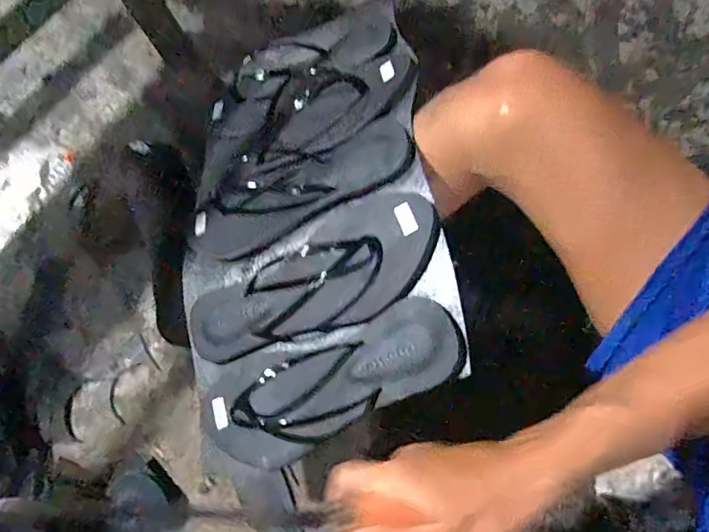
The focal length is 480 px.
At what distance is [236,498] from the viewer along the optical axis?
0.519 metres

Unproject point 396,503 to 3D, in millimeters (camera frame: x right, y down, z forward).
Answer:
(27, 149, 305)

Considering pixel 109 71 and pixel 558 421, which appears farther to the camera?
pixel 109 71

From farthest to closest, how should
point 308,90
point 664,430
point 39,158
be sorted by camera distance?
point 39,158 > point 308,90 > point 664,430

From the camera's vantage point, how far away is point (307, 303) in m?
0.419

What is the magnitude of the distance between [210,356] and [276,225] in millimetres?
137

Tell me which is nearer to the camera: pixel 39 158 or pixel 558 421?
pixel 558 421

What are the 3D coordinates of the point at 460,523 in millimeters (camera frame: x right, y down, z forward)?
(63, 153, 289)

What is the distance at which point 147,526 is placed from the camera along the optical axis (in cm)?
49.9

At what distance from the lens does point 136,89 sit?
644 millimetres

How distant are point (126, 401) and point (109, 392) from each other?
24 mm

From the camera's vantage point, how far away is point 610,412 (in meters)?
0.299

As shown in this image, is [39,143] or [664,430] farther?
[39,143]

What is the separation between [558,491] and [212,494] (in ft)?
1.224

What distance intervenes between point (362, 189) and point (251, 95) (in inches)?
8.93

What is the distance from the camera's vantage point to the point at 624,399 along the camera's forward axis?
0.299 m

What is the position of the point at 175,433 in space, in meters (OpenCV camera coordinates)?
(-0.200, 0.187, 0.540)

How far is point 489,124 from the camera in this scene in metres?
0.392

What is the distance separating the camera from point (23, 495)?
513mm

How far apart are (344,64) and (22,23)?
1.547 ft

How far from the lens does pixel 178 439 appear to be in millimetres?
539

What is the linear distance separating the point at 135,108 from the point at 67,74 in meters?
0.097

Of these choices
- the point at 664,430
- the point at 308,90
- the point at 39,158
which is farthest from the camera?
the point at 39,158
